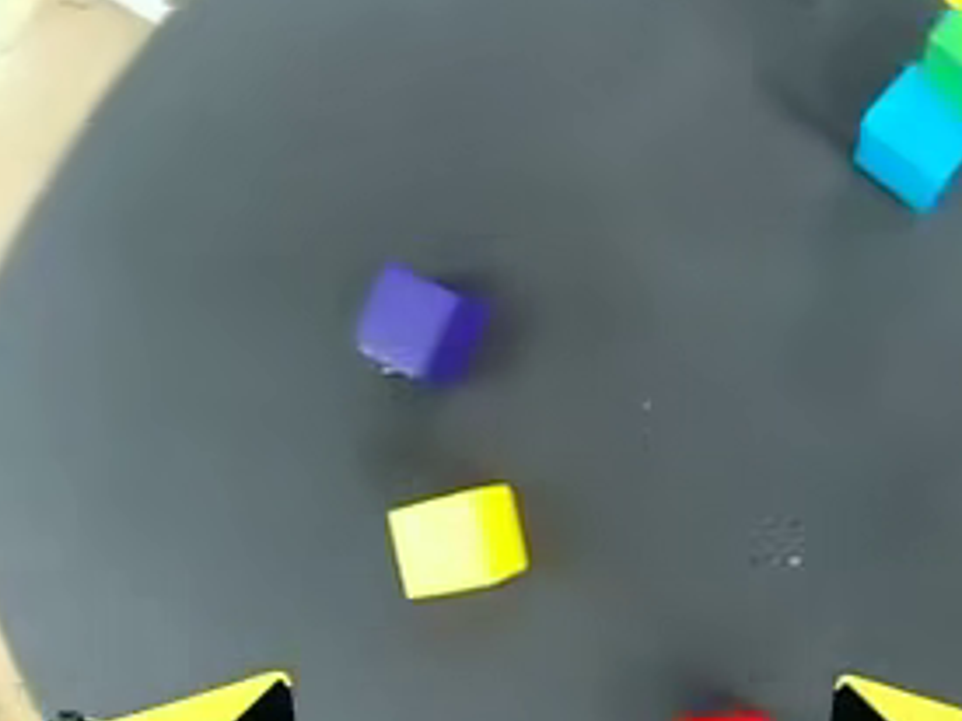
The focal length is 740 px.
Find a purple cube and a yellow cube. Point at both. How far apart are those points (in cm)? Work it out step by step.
Purple cube: at (414, 320), depth ≈ 23.7 cm
Yellow cube: at (460, 540), depth ≈ 22.9 cm
Gap across the image ≈ 7.2 cm
Depth gap = 23.7 − 22.9 = 0.8 cm
Straight-line distance = √(gap across the image² + depth gap²) = √(7.2² + 0.8²) = 7.2 cm
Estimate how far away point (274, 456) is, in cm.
28.8
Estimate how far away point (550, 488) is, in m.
0.252
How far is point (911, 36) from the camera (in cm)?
21.7
